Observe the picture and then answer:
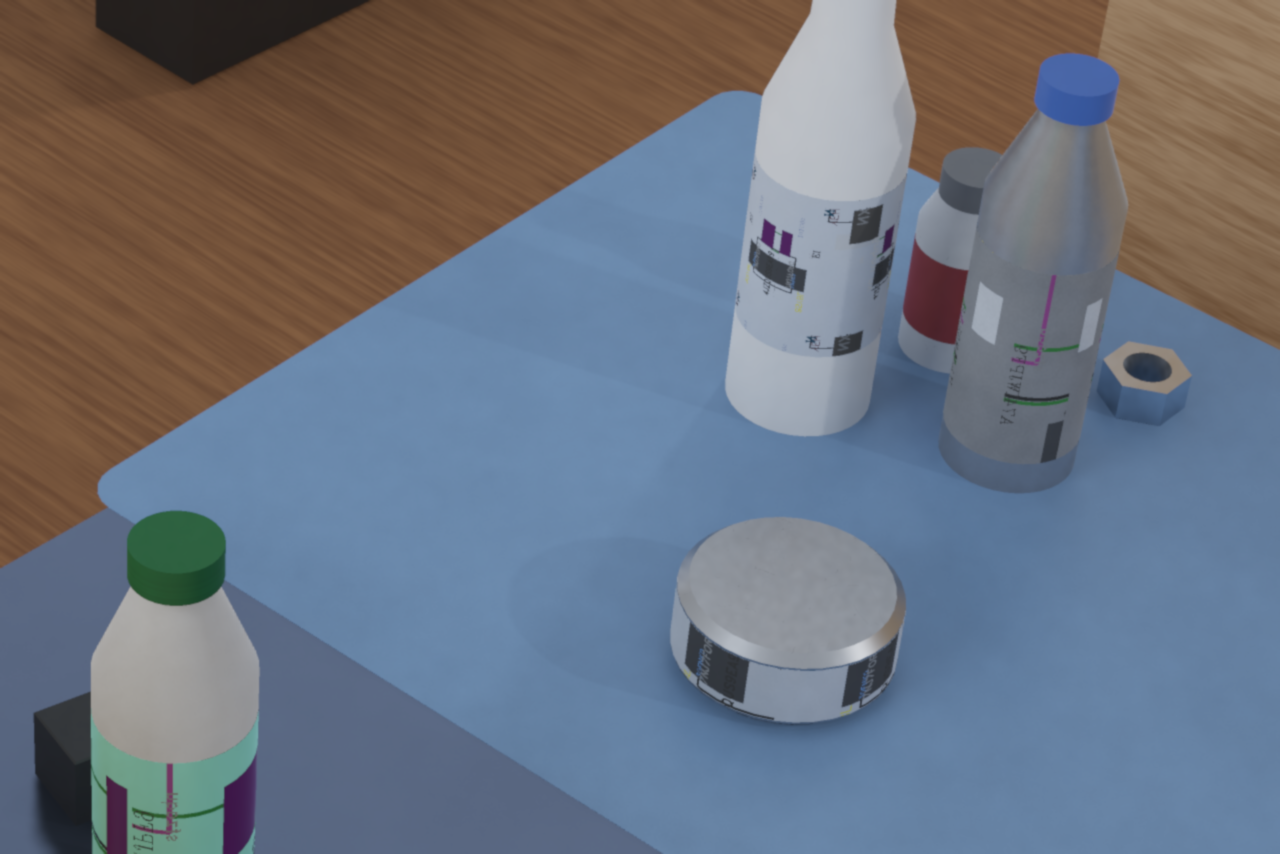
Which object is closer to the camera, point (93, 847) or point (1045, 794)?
point (93, 847)

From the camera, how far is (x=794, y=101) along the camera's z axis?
1321mm

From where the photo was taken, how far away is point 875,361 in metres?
1.407

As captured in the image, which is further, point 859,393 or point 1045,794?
point 859,393

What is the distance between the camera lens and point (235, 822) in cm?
110.8

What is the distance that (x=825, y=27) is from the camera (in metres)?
1.308

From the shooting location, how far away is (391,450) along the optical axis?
1.372m

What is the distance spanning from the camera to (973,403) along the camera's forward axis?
1.370 metres

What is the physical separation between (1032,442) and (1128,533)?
0.053 meters

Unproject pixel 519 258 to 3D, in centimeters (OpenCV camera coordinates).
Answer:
(-5.2, -7.2, 148.5)

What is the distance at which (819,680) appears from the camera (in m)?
1.249

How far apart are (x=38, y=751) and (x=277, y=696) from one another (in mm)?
95

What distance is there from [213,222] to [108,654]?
63.08 inches

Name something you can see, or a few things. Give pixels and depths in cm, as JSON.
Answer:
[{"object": "can", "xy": [787, 620], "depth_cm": 125.8}]

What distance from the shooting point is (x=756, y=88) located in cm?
287.3

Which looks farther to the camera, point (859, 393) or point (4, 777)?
point (859, 393)

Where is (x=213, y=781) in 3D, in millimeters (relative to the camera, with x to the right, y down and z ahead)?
(-134, 111, 1088)

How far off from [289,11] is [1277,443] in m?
1.560
